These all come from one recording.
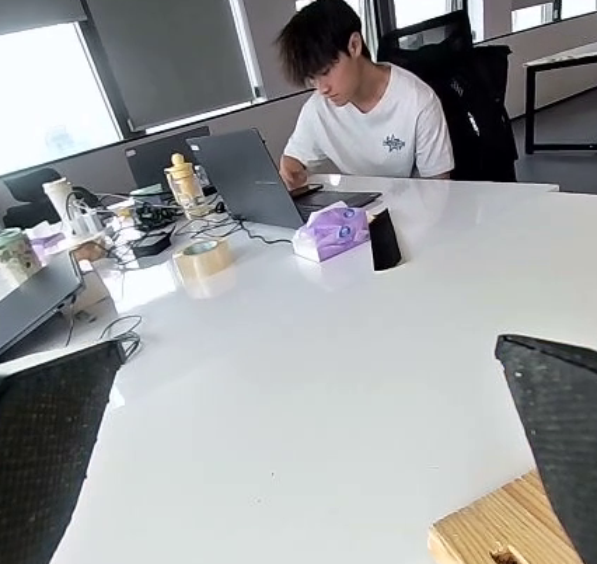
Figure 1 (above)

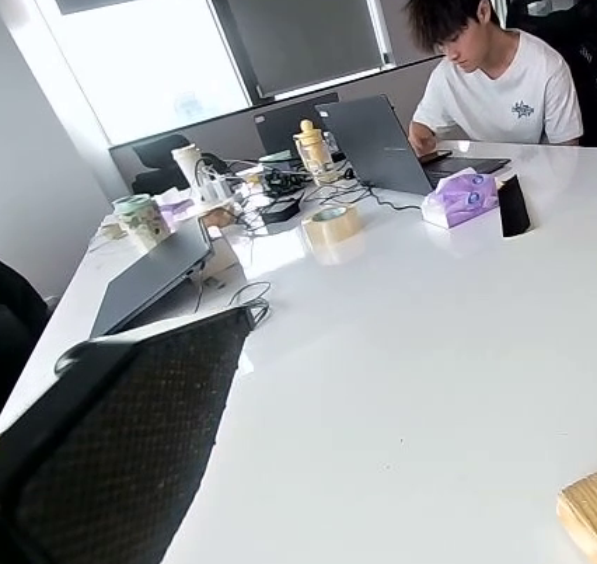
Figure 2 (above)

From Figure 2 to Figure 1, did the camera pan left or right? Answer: Right.
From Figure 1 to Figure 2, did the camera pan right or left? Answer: Left.
